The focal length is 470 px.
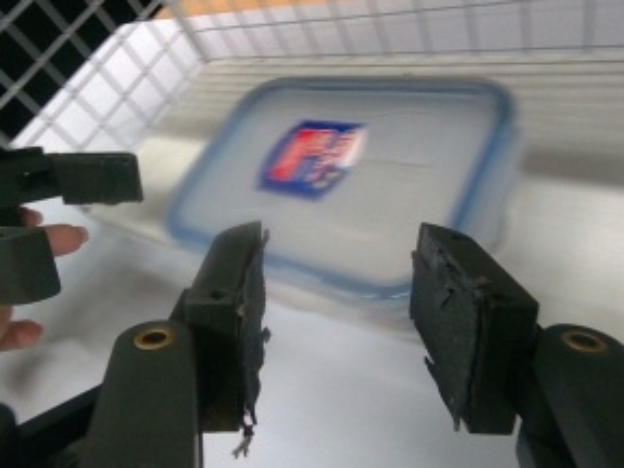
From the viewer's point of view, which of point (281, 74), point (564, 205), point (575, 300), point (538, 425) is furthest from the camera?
point (281, 74)

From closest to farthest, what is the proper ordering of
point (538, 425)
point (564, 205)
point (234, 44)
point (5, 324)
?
point (538, 425) → point (564, 205) → point (5, 324) → point (234, 44)

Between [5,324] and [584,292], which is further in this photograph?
[5,324]

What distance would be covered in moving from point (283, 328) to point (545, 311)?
0.11 metres

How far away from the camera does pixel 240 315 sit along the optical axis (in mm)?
77

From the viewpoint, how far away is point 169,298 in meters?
0.26

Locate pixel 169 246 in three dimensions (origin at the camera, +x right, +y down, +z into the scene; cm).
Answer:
(-8.4, 0.8, 27.4)

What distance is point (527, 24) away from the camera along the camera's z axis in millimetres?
257

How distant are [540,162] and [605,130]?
0.03 metres

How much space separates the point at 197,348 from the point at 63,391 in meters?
0.22

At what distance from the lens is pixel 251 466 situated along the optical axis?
18.5 cm

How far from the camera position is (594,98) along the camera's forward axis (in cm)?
20.6

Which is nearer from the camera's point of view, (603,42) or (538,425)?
(538,425)

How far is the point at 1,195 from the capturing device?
20.4cm

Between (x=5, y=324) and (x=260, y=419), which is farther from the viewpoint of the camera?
(x=5, y=324)

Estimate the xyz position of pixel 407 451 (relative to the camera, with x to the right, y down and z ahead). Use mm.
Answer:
(34, 78, 167)

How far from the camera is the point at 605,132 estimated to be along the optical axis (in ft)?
0.64

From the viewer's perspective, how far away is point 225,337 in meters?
0.08

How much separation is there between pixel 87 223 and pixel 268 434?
0.22 meters

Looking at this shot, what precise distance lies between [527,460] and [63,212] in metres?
0.37

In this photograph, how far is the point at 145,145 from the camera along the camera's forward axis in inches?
13.20

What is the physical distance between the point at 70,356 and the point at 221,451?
12.3 cm

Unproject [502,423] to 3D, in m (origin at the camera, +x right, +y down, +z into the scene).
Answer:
(0.032, 0.032, 0.079)
